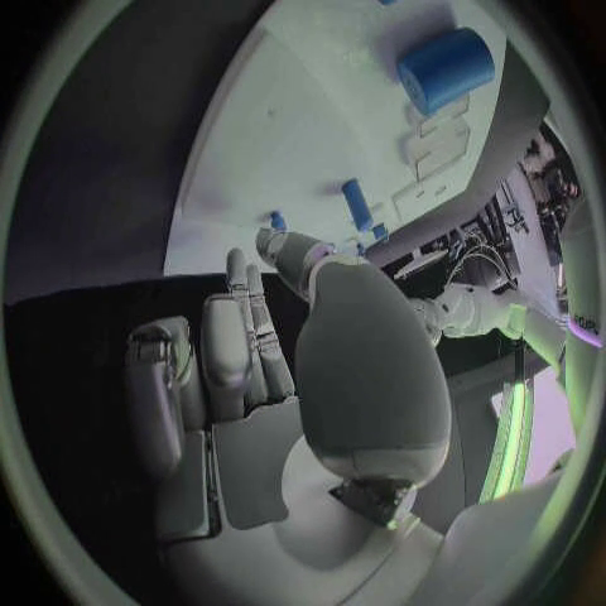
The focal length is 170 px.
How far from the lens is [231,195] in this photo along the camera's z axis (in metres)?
0.118

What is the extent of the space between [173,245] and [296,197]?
0.128 meters

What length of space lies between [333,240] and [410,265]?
1.536 meters

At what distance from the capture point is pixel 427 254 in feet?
4.361

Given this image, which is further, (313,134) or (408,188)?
(408,188)

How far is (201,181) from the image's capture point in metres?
0.093

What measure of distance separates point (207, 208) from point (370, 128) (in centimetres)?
14.1

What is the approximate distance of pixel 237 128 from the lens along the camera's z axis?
0.074 meters

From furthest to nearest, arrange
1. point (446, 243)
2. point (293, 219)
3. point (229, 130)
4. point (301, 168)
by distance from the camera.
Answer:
point (446, 243)
point (293, 219)
point (301, 168)
point (229, 130)

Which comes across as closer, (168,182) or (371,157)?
(168,182)

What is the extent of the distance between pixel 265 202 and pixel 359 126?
0.094 meters

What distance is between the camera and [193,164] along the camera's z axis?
83mm

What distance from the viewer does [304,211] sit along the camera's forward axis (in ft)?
0.592

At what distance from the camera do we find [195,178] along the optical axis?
0.290ft

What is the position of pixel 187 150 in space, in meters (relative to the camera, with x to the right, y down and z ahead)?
(-0.073, -0.079, 0.079)

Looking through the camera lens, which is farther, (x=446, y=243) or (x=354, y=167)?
(x=446, y=243)

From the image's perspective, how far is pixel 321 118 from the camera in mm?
86

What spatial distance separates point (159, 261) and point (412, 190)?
332 millimetres

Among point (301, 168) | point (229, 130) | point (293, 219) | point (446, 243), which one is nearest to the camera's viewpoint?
point (229, 130)

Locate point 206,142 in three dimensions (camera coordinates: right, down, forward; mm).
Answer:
(-53, -73, 72)

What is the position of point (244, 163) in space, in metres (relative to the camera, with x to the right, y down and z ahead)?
(-0.037, -0.075, 0.097)

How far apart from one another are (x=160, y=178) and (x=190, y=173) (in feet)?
0.082

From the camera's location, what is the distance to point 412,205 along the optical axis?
23.0 centimetres
